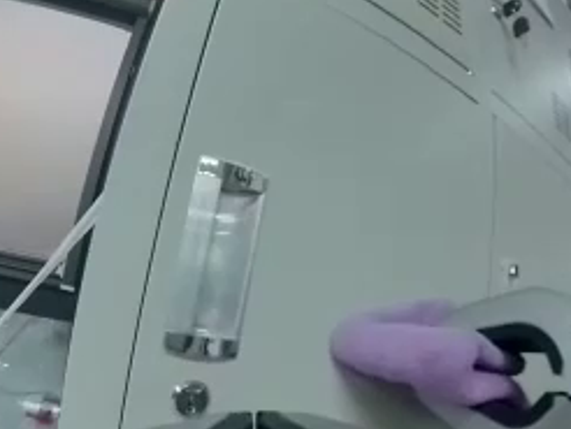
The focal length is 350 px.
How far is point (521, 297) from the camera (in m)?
0.17
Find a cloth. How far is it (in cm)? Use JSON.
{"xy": [423, 351], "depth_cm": 16.0}
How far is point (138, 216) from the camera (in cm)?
17.1
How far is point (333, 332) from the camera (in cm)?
21.2
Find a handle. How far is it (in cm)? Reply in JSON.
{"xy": [217, 256], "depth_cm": 18.6}
